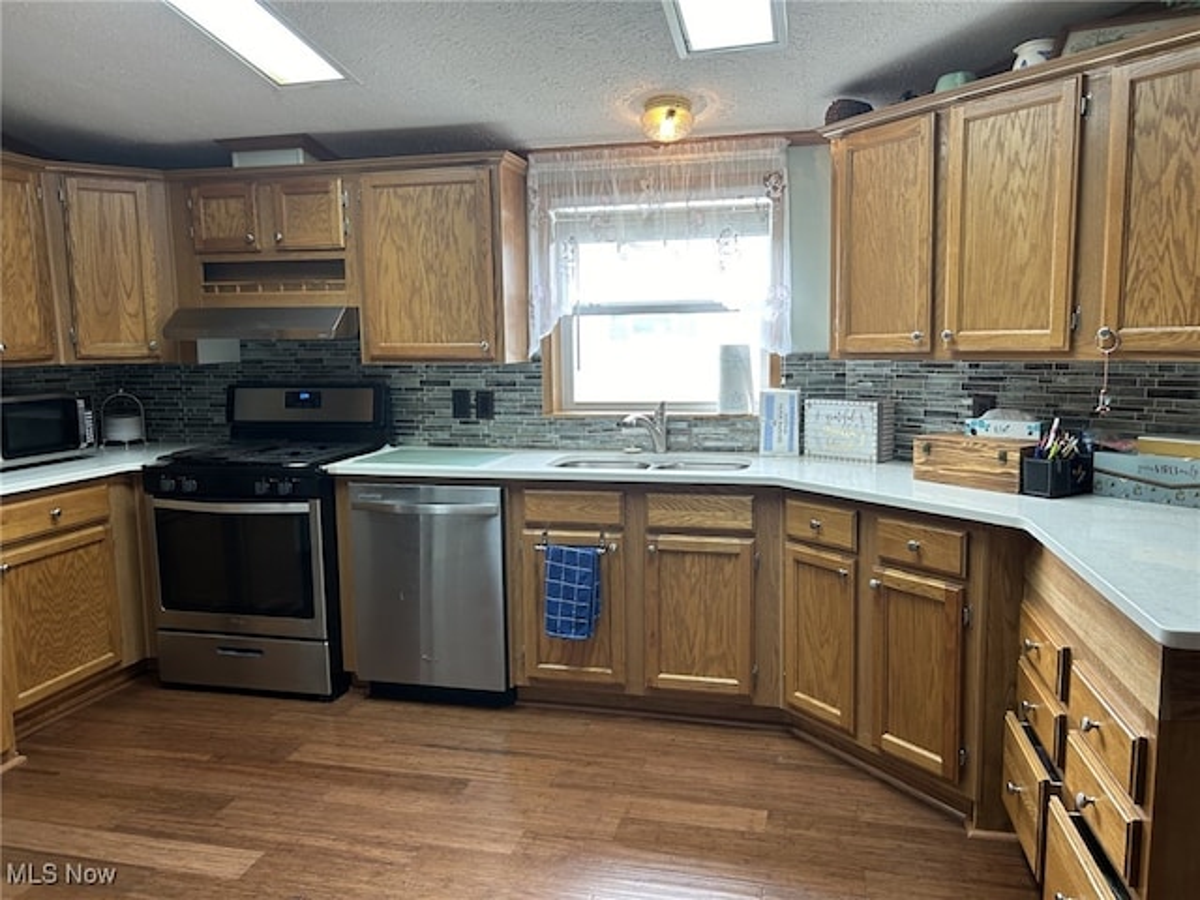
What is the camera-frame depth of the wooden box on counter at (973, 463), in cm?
254.3
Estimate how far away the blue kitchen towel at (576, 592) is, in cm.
305.1
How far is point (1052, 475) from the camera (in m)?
2.35
